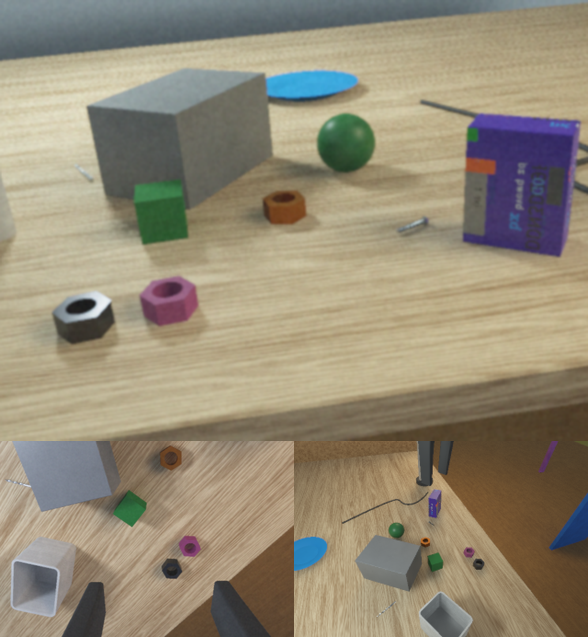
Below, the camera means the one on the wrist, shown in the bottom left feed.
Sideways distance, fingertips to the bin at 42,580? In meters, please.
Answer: left 0.203
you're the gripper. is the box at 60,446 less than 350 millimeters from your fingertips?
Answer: yep
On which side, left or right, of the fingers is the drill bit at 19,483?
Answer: left
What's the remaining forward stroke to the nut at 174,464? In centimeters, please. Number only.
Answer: 25.7
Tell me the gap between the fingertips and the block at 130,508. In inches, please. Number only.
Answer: 9.5
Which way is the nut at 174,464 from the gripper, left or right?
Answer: right
